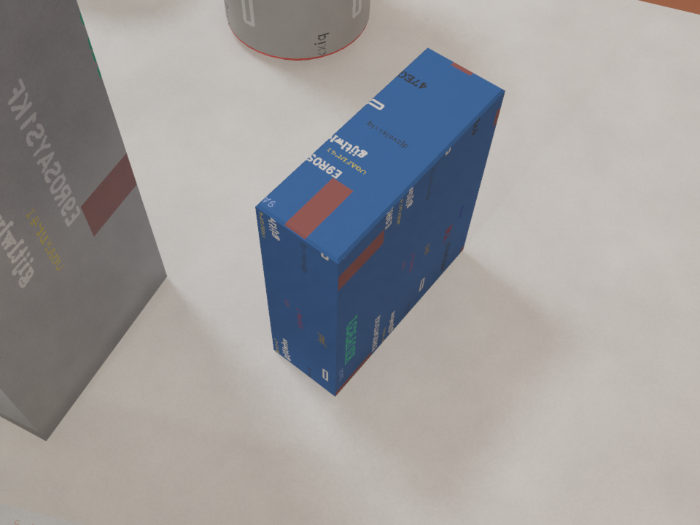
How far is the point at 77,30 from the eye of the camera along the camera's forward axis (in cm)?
19.0

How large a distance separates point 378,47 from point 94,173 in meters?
0.178

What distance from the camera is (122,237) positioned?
9.83 inches

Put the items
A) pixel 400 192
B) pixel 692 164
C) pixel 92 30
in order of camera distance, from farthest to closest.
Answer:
1. pixel 92 30
2. pixel 692 164
3. pixel 400 192

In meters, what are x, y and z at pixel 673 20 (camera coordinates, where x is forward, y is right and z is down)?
(0.374, 0.152, -0.114)

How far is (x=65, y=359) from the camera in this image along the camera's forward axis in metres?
0.247

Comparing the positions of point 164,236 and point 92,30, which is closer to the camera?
point 164,236

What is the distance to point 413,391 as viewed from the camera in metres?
0.270

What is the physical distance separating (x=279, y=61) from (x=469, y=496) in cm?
20.5

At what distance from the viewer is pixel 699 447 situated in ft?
0.859

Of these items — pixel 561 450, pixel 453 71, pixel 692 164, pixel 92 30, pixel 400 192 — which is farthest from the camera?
pixel 92 30

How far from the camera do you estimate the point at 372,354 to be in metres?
0.276

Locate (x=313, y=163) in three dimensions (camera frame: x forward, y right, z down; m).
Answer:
(0.212, -0.010, -0.026)

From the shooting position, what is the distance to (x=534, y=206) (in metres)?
0.313

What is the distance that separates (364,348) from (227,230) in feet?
0.254

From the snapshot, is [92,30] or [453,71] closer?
[453,71]

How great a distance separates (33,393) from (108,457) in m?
0.034

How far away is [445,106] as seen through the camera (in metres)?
0.224

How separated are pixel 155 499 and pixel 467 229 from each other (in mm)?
140

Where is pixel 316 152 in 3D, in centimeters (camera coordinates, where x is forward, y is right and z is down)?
(21.4, -0.9, -3.0)

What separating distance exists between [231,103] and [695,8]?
3.892ft

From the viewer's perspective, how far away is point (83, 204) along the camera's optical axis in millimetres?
222
